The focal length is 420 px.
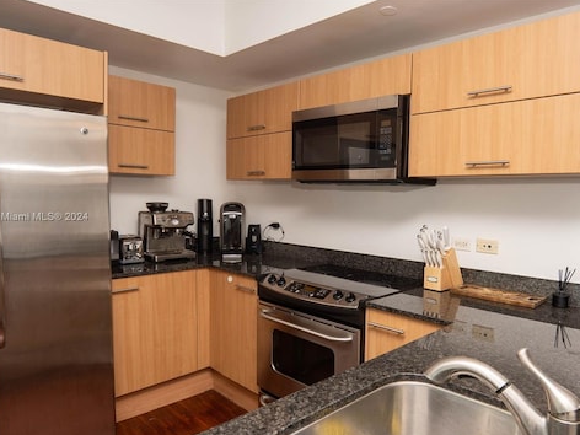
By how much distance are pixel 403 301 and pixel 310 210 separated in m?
1.32

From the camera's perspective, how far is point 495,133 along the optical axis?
1736 millimetres

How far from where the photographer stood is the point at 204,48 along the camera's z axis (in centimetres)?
272

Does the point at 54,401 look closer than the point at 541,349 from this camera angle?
No

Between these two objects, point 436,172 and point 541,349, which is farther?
point 436,172

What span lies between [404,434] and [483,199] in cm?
147

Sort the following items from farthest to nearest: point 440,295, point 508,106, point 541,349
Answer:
point 440,295, point 508,106, point 541,349

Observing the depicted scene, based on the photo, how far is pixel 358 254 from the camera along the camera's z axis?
9.00 feet

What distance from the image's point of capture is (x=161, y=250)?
2.94 metres

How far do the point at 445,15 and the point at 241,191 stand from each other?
7.01 ft

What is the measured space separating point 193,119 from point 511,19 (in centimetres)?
238

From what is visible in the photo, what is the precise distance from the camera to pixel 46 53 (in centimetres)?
220

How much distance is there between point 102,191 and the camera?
2.23m

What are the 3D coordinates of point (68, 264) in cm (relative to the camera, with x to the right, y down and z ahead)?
(-108, 23, 217)

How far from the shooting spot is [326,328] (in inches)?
82.5

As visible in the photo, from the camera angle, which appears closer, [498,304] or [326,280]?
[498,304]

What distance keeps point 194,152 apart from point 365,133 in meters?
1.75

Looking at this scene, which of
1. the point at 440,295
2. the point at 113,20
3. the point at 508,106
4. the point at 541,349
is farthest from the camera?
the point at 113,20

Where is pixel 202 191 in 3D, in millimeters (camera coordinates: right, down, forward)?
(-717, -218, 3571)

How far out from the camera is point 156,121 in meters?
2.90

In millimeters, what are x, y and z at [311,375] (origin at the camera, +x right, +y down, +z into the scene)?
(115, 825, 2215)

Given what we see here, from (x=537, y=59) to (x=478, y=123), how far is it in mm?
324

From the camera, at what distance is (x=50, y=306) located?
7.01ft
